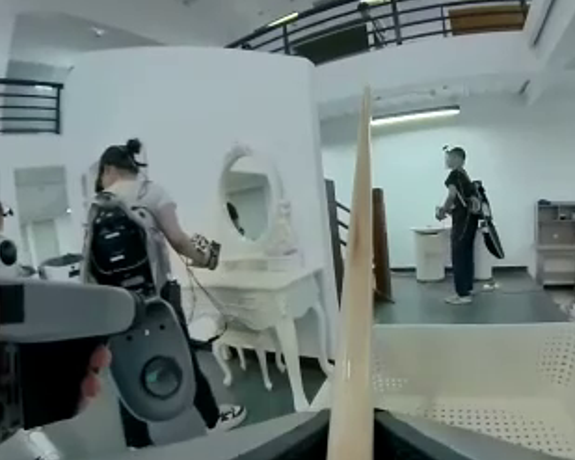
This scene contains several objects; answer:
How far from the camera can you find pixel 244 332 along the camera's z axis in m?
1.736

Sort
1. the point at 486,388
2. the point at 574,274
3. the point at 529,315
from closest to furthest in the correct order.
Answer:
the point at 486,388 → the point at 529,315 → the point at 574,274

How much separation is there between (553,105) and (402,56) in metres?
2.301

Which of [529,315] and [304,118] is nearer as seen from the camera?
[304,118]

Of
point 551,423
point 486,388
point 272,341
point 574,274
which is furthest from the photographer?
point 574,274

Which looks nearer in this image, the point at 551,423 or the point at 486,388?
the point at 551,423

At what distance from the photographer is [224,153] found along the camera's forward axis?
6.614 ft

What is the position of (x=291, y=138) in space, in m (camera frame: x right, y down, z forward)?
(0.011, -0.563, 1.745)

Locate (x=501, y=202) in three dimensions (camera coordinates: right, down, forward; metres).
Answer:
(2.860, -0.475, 3.133)

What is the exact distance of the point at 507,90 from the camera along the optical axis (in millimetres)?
2877

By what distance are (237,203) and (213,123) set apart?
2.006ft

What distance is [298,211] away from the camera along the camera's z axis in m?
1.769

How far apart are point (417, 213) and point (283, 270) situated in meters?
2.826

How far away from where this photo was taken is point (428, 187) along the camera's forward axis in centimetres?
364.0

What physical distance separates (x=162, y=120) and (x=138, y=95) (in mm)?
449

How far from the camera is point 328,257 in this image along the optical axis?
1760 mm

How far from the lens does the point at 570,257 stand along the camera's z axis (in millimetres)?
2626

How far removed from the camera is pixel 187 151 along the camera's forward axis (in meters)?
2.207

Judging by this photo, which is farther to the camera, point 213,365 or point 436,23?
point 436,23

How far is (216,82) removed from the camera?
199.8 cm

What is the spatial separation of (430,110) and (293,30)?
2050 millimetres

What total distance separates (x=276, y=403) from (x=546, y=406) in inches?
61.17

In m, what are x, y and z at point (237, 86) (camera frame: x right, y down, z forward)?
(-0.369, -0.980, 1.911)
